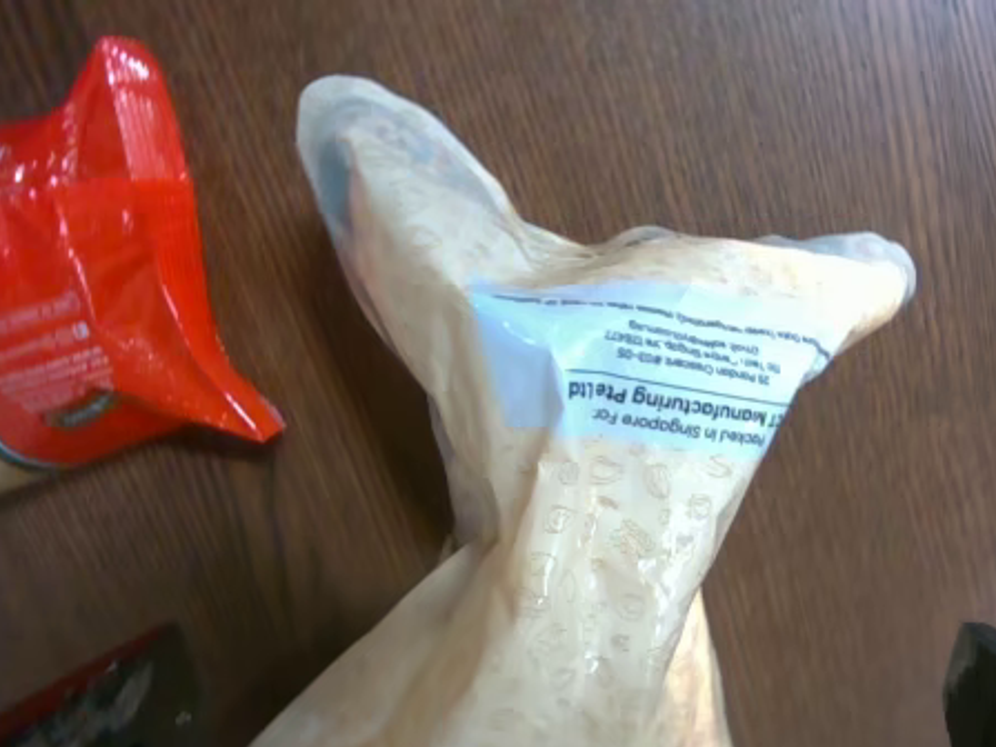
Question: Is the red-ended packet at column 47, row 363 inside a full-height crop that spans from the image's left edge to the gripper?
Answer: yes

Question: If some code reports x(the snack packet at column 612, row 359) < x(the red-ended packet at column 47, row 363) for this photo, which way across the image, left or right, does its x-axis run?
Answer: left

